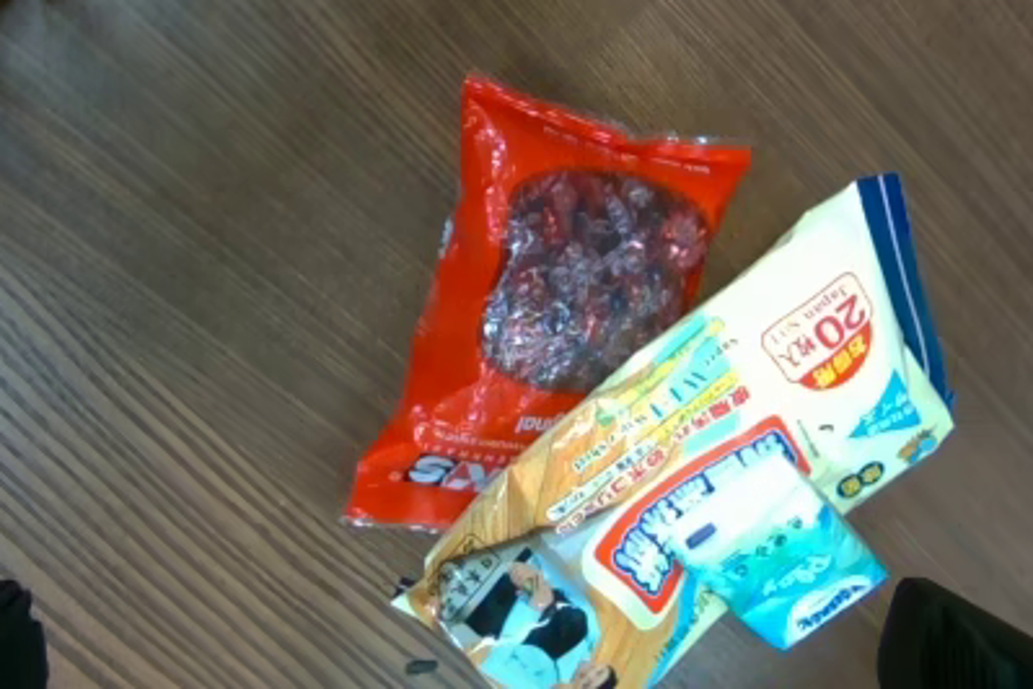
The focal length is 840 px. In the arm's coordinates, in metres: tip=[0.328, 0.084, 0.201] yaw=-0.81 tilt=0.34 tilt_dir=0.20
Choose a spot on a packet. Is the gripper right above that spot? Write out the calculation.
Packet: at (790, 376)
Spot straight below the gripper: (349, 324)
Error right in the picture ≈ 0.145 m
Error up in the picture ≈ -0.013 m
Picture right, in the arm's axes = (cos(yaw), sin(yaw)) = (cos(-0.81), sin(-0.81)) = (0.689, -0.724)
Picture up, in the arm's axes = (-sin(yaw), cos(yaw)) = (0.724, 0.689)
Move = error right × picture right + error up × picture up = 0.145 × (0.689, -0.724) + (-0.013) × (0.724, 0.689) = (0.090, -0.114) m
Target = tip + move = (0.328, 0.084) + (0.090, -0.114) = (0.418, -0.030) m
Distance to move = √(0.090² + (-0.114)²) = 0.145 m
Lined up (within 0.02 m)? 0.145 ≥ 0.02, so no
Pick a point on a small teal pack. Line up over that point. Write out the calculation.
Small teal pack: at (767, 547)
Spot straight below the gripper: (349, 324)
Error right in the picture ≈ 0.142 m
Error up in the picture ≈ -0.074 m
Picture right, in the arm's axes = (cos(yaw), sin(yaw)) = (cos(-0.81), sin(-0.81)) = (0.689, -0.724)
Picture up, in the arm's axes = (-sin(yaw), cos(yaw)) = (0.724, 0.689)
Move = error right × picture right + error up × picture up = 0.142 × (0.689, -0.724) + (-0.074) × (0.724, 0.689) = (0.044, -0.154) m
Target = tip + move = (0.328, 0.084) + (0.044, -0.154) = (0.372, -0.070) m
Distance to move = √(0.044² + (-0.154)²) = 0.160 m
Lined up to begin with (within 0.02 m)? 0.160 ≥ 0.02, so no
